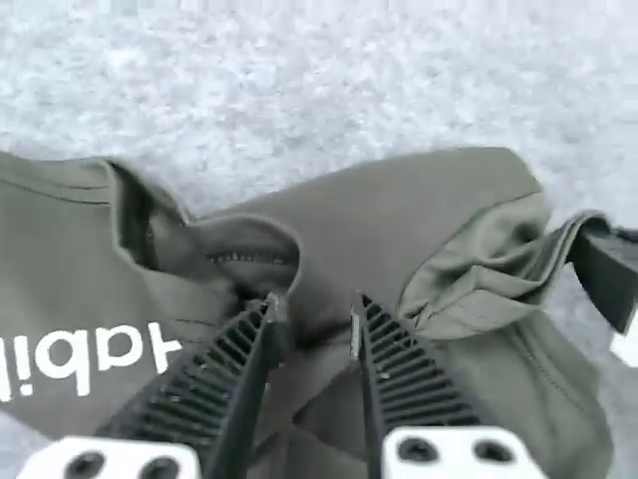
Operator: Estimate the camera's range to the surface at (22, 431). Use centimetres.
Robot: 14.9 centimetres
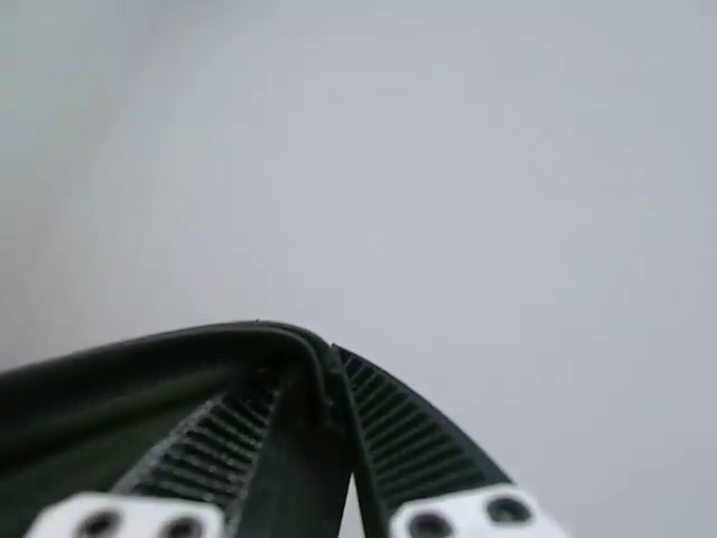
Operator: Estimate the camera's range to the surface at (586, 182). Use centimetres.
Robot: 48.1 centimetres
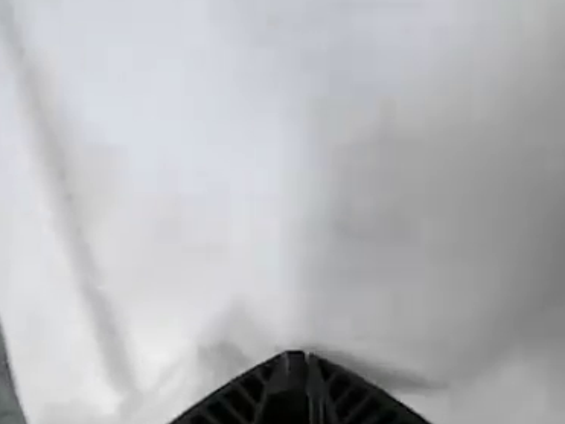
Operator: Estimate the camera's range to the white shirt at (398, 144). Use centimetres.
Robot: 12.3 centimetres
